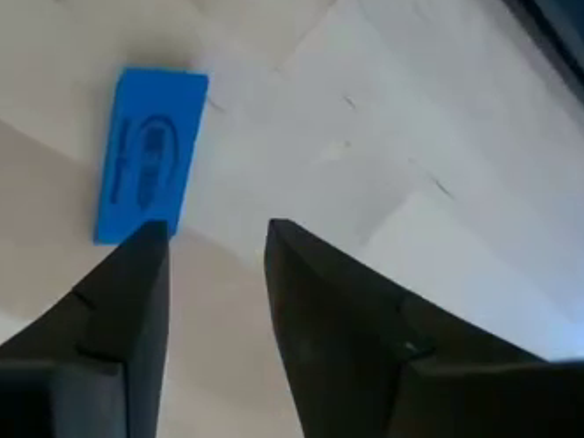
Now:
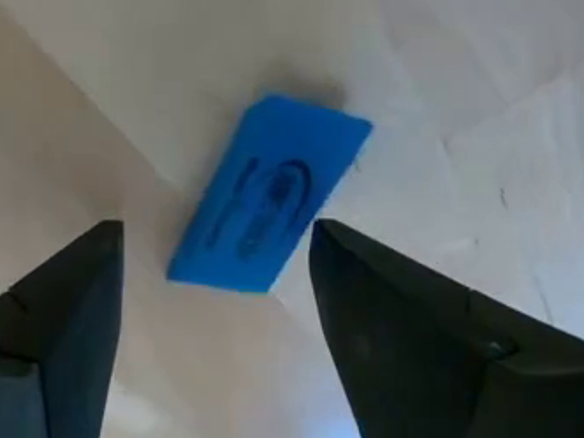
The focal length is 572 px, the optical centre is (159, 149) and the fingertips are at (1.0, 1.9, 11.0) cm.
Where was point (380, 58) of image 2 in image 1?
[194, 19]
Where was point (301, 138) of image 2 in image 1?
[157, 97]
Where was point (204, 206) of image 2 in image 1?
[106, 172]
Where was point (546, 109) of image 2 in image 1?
[343, 24]
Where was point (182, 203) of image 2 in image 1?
[91, 175]
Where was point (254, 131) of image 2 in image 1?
[122, 101]
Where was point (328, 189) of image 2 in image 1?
[193, 133]
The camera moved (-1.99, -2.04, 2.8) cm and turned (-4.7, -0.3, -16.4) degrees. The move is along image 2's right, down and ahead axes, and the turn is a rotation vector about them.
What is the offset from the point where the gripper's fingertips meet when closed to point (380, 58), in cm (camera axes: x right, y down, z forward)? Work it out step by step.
Same point in image 1: (194, 19)
Lens distortion: small
Without the rotation = (194, 19) rotated by (4.7, 0.3, 16.4) degrees = (241, -15)
Shift in x = 241 − 380 = -139 px
Pixels from centre = 241 − 159 = 82 px
Depth = (focal length × move right − pixels from centre × move ahead) ÷ shift = (572 × (-1.99) − 82 × 2.8) ÷ (-139) = (-1138.28 − 229.6) ÷ (-139) = -1367.88 ÷ (-139) = 9.8 cm
Right of the camera = (x − centre x) × depth ÷ focal length = (380 − 159) × 9.8 ÷ 572 = 3.8 cm
Down from the camera = (y − centre y) × depth ÷ focal length = (58 − 149) × 9.8 ÷ 572 = -1.6 cm
From the fingertips = (right, down, depth) − fingertips = (3.8, -1.6, 9.8) − (1.0, 1.9, 11.0) = (2.8, -3.5, -1.2) cm
Between the fingers? no
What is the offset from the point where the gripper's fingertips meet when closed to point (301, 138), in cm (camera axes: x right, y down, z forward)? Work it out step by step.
Same point in image 1: (157, 97)
Lens distortion: small
Without the rotation = (157, 97) rotated by (4.7, 0.3, 16.4) degrees = (182, 52)
Shift in x = 182 − 301 = -119 px
Pixels from centre = 182 − 159 = 23 px
Depth = (focal length × move right − pixels from centre × move ahead) ÷ shift = (572 × (-1.99) − 23 × 2.8) ÷ (-119) = (-1138.28 − 64.4) ÷ (-119) = -1202.68 ÷ (-119) = 10.1 cm
Right of the camera = (x − centre x) × depth ÷ focal length = (301 − 159) × 10.1 ÷ 572 = 2.5 cm
Down from the camera = (y − centre y) × depth ÷ focal length = (138 − 149) × 10.1 ÷ 572 = -0.2 cm
From the fingertips = (right, down, depth) − fingertips = (2.5, -0.2, 10.1) − (1.0, 1.9, 11.0) = (1.5, -2.1, -0.9) cm
Between the fingers? no
